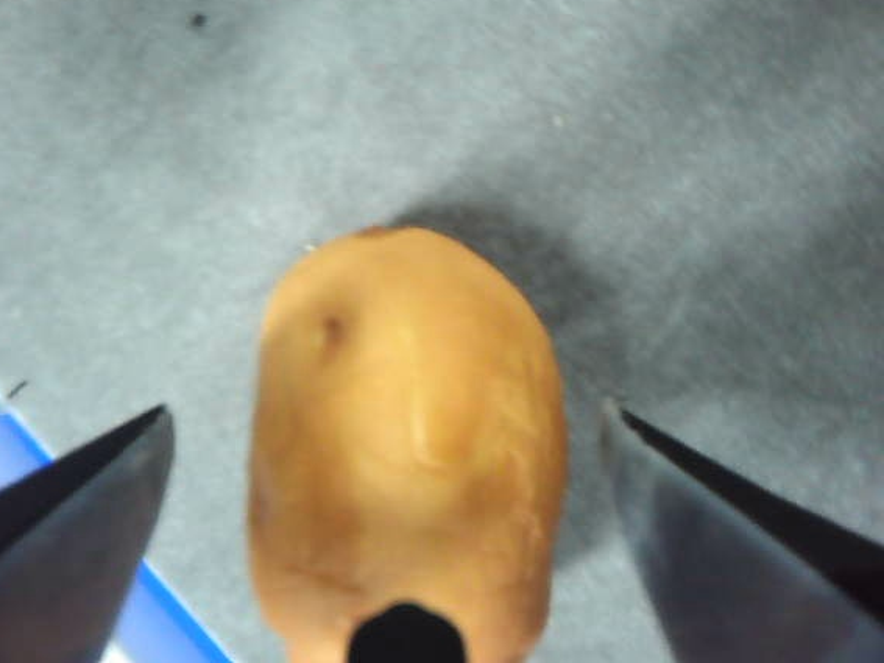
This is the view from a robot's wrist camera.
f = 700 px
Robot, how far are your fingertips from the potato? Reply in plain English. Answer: The potato is 0.034 m away.
